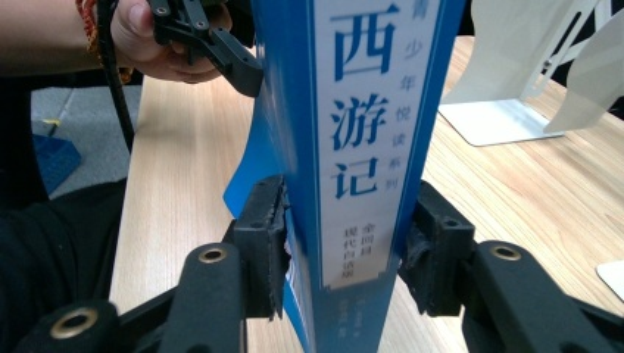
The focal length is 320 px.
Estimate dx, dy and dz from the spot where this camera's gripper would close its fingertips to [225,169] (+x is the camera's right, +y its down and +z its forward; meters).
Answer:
(-0.090, -0.013, 0.192)

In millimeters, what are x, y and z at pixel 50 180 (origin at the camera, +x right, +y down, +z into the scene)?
(-872, 13, 1061)

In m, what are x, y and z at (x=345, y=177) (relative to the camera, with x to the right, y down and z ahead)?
(0.007, 0.000, 0.067)

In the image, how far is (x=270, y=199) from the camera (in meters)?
0.084

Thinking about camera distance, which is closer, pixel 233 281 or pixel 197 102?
pixel 233 281

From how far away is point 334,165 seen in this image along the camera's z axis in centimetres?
6.5

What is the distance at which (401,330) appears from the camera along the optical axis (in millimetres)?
206

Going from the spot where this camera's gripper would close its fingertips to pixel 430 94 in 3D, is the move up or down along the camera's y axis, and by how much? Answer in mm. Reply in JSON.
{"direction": "up", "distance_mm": 22}

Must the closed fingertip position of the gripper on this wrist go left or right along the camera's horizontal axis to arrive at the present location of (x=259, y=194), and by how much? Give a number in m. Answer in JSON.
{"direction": "left", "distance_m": 0.023}

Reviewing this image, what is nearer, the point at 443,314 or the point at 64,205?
the point at 443,314

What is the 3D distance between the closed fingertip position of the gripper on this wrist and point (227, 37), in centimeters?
12.7

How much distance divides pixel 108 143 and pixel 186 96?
3.554 feet

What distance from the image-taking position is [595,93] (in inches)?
12.51

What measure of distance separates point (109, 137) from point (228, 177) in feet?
4.078

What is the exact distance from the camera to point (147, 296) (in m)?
0.211

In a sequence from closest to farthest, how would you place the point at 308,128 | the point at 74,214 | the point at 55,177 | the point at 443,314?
the point at 308,128
the point at 443,314
the point at 74,214
the point at 55,177

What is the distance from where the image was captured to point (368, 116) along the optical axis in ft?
0.195

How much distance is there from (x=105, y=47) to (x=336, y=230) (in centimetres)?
28.6

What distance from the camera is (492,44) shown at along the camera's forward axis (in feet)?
1.220

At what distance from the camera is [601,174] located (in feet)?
1.100

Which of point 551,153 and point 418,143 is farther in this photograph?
point 551,153

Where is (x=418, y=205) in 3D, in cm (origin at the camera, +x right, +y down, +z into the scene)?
(2.8, 0.8, 8.4)

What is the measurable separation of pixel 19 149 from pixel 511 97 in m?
0.628

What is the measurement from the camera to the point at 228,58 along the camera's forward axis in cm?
18.3

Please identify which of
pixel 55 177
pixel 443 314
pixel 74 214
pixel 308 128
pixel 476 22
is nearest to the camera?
pixel 308 128

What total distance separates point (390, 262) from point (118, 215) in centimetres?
31.0

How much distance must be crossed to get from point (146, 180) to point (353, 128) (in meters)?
0.276
